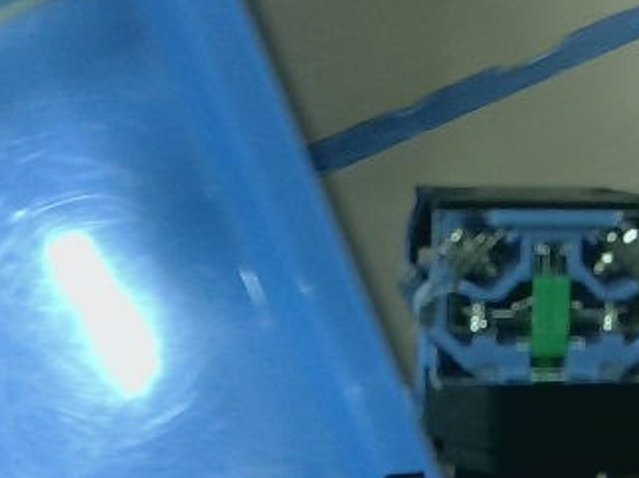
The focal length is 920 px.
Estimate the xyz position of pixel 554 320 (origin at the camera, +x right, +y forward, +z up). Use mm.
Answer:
(31, 119, -11)

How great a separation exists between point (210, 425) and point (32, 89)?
0.104 meters

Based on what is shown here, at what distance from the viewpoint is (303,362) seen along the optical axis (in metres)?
0.267

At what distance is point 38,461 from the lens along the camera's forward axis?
0.872 ft

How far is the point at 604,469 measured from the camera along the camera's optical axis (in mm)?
121

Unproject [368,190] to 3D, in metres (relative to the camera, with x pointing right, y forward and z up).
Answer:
(0.014, 0.268, 0.014)

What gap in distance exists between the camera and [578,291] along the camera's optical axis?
4.78 inches

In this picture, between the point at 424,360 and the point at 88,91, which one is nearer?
the point at 424,360

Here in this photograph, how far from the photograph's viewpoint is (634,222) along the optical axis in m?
0.120

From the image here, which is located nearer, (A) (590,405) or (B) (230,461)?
(A) (590,405)

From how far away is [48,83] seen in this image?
25.0cm

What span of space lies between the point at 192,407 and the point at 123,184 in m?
0.066

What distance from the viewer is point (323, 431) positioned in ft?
0.898

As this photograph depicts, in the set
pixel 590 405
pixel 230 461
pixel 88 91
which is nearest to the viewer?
pixel 590 405

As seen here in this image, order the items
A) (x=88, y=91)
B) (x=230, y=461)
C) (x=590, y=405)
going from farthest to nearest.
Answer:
(x=230, y=461) > (x=88, y=91) > (x=590, y=405)

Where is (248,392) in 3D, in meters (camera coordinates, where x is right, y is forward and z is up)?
(-0.020, 0.270, -0.044)

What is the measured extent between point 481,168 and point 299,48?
64 millimetres

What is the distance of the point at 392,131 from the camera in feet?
0.873

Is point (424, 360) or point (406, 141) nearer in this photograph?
point (424, 360)

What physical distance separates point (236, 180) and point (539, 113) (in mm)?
93

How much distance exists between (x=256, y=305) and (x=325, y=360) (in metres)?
0.028

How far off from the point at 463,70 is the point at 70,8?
10.9 cm

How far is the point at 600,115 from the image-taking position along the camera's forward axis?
274 mm
